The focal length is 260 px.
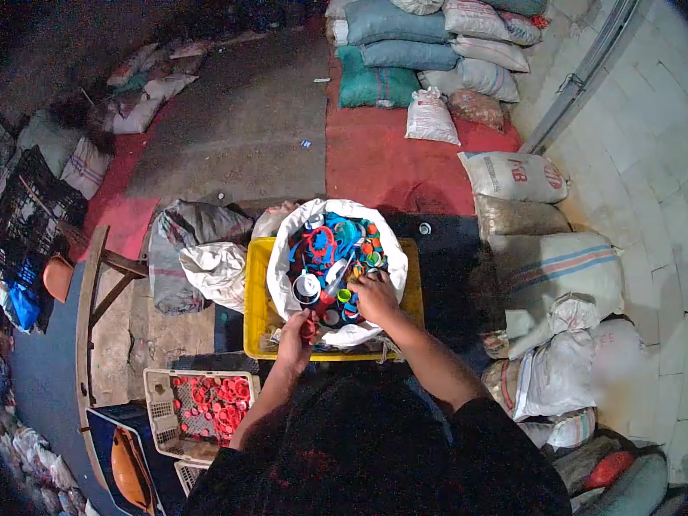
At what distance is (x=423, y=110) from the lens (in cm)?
171.6

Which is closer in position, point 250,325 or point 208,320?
point 250,325

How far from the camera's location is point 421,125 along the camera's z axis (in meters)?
1.699

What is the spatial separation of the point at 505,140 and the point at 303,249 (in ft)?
6.762

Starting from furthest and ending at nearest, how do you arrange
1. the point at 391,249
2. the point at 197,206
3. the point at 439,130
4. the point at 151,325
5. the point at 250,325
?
1. the point at 439,130
2. the point at 151,325
3. the point at 197,206
4. the point at 250,325
5. the point at 391,249

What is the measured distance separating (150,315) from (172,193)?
2.981ft

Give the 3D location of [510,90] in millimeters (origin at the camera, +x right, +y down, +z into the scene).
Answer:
(1472, -1520, 1663)

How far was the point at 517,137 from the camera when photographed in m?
1.703

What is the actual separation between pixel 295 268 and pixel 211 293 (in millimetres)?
792

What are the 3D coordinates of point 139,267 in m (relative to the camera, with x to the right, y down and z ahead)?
(-1.311, 0.056, 1.307)

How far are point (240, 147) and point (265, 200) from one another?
1.925 feet

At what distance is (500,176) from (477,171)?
0.160m

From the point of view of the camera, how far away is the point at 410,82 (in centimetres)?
182.4

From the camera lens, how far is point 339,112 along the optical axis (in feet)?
6.337

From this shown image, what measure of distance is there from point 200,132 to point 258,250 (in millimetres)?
1707

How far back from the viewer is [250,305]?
88.1 centimetres

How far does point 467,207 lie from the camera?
5.118 ft

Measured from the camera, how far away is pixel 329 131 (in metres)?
1.826

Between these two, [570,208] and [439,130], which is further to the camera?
[439,130]

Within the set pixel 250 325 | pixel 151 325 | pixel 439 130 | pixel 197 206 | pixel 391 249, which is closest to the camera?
pixel 391 249

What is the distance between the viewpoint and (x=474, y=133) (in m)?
1.831

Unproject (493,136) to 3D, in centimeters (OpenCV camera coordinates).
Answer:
(123.5, -102.4, 176.8)

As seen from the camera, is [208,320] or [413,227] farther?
[413,227]
